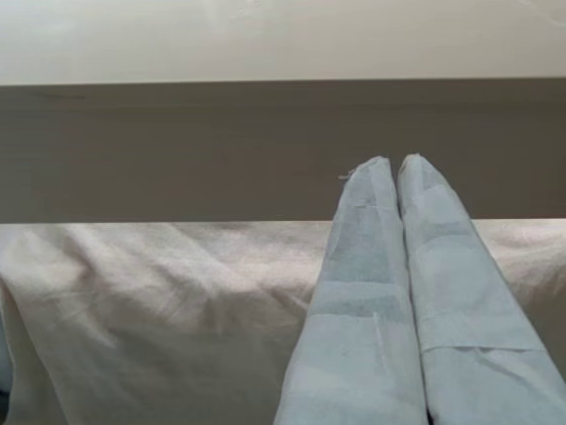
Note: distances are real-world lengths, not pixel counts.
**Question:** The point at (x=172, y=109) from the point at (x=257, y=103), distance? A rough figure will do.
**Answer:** 2in

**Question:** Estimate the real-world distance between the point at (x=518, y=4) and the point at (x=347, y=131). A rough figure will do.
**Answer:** 5in

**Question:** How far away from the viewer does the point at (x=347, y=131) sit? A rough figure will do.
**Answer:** 13in

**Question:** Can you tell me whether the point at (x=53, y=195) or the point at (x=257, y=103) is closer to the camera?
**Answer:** the point at (x=257, y=103)

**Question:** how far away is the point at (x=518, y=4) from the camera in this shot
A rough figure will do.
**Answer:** 14in

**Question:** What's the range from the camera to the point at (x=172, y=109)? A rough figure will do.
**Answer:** 13in

